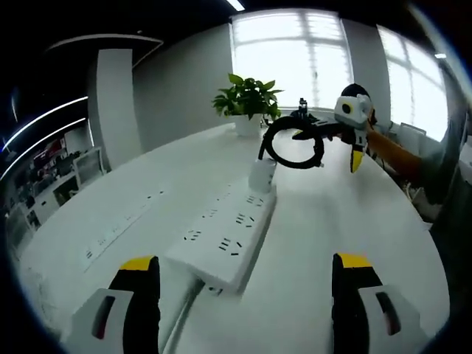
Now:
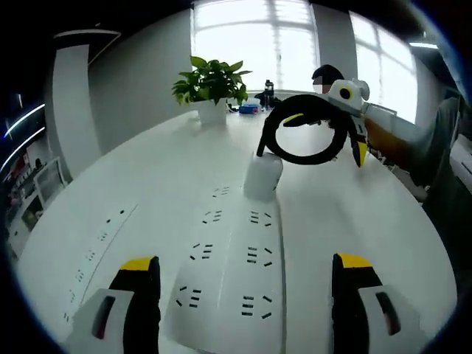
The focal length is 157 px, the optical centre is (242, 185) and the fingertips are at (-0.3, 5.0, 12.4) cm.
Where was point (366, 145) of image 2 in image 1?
[365, 155]
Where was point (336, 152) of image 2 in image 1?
[320, 156]
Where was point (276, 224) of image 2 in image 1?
[266, 213]
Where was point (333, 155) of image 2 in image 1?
[319, 162]
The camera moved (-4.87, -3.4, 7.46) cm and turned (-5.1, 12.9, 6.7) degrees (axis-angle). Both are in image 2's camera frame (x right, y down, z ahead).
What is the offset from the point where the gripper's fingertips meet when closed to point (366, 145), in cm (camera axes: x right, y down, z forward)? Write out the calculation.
Same point in image 1: (365, 155)
Lens distortion: too large to triangulate
Depth ≈ 20.8 cm
Right of the camera ≈ 22.3 cm
Down from the camera ≈ -7.1 cm
Offset = (right, down, depth) - fingertips = (22.3, -7.1, 20.8) - (-0.3, 5.0, 12.4) = (22.6, -12.1, 8.4) cm
Between the fingers? no
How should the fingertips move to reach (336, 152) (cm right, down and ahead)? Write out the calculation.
Same point in image 1: (320, 156)
Lens distortion: too large to triangulate
Depth ≈ 16.0 cm
Right of the camera ≈ 11.3 cm
Down from the camera ≈ -3.9 cm
Offset = (right, down, depth) - fingertips = (11.3, -3.9, 16.0) - (-0.3, 5.0, 12.4) = (11.6, -8.9, 3.6) cm
Between the fingers? no
